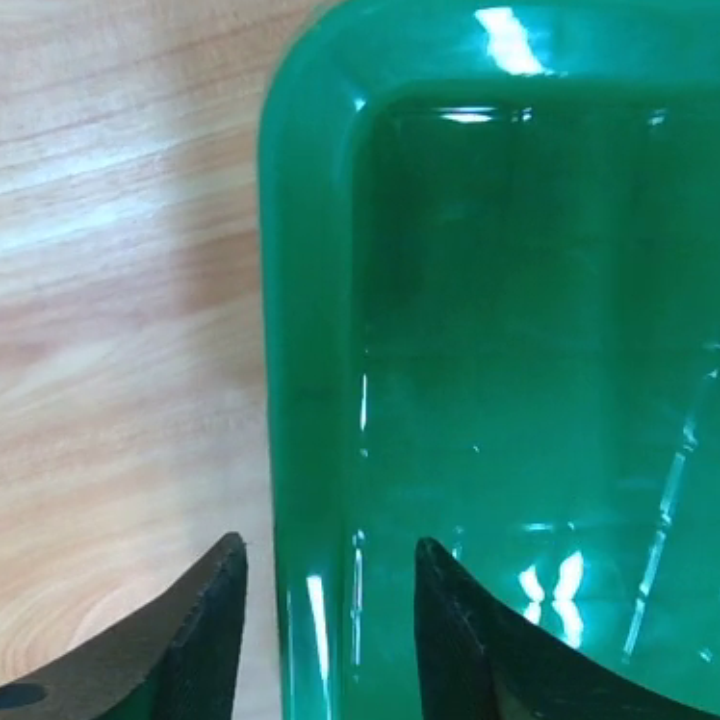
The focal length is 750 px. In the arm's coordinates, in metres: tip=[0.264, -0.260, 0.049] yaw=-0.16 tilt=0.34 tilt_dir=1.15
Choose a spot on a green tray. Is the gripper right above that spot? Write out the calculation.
Green tray: at (601, 255)
Where the gripper would land: (324, 523)
Error right in the image: about 0.061 m
Error up in the image: about 0.049 m
Image right, in the arm's axes = (cos(yaw), sin(yaw)) = (cos(-0.16), sin(-0.16)) = (0.987, -0.159)
Image up, in the arm's axes = (-sin(yaw), cos(yaw)) = (0.159, 0.987)
Move = error right * image right + error up * image up = 0.061 * (0.987, -0.159) + 0.049 * (0.159, 0.987) = (0.068, 0.039) m
New position = tip + move = (0.264, -0.260) + (0.068, 0.039) = (0.332, -0.221) m
Length of the move = sqrt(0.068^2 + 0.039^2) = 0.078 m
Lined up (within 0.02 m)? 0.078 >= 0.02, so no
